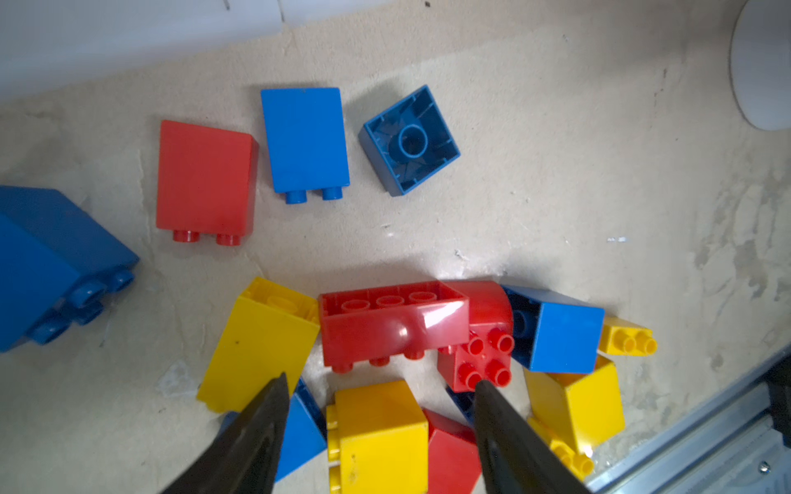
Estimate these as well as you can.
To group a napkin with the small blue brick seen at (558, 325), which side of the photo, right or left, should it be placed on?
Options: right | left

right

If the camera turned away from the small blue brick seen at (558, 325) by mistake, from which edge of the view would the small blue brick seen at (558, 325) leave, right or left?
Options: right | left

right

If this photo were rotated 360 degrees, which side would the yellow brick seen at (270, 333) be on, right or left?
Options: right | left

left

